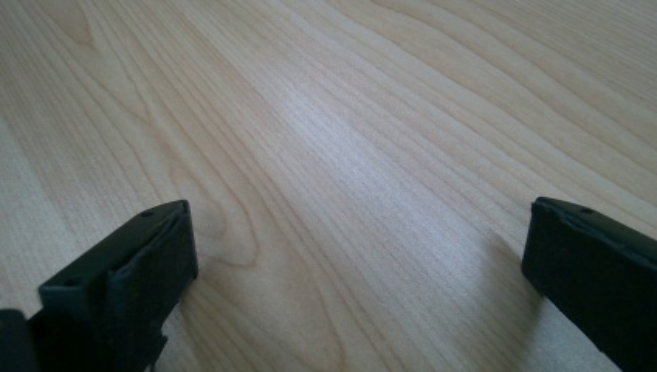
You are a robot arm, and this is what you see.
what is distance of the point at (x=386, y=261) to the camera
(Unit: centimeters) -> 9.7
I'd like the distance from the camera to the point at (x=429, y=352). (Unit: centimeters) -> 8.6
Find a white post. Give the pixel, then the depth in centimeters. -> white post not visible
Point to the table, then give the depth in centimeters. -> (x=349, y=117), 12.0 centimetres
